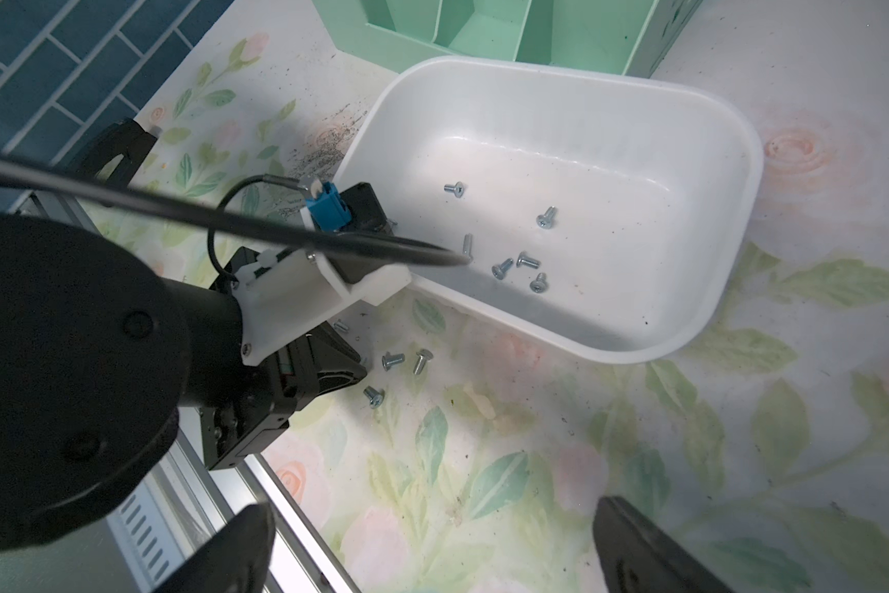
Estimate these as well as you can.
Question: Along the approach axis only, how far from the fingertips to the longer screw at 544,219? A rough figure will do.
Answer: about 21 cm

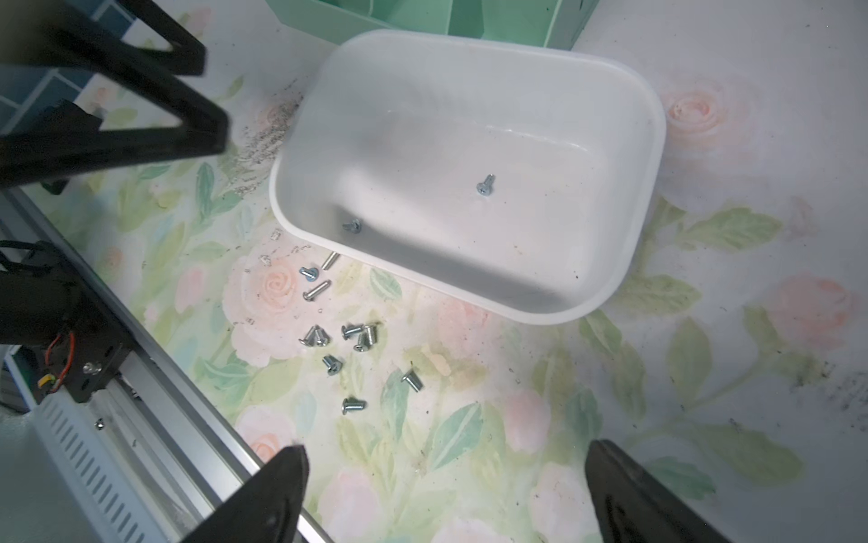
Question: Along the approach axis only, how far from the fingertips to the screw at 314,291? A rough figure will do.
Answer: about 17 cm

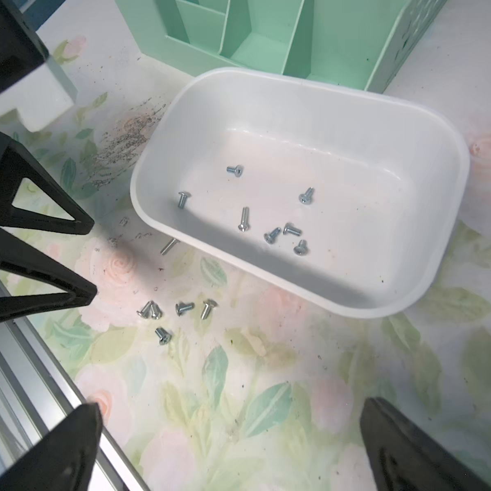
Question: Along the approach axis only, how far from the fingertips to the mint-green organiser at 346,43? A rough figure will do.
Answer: about 26 cm

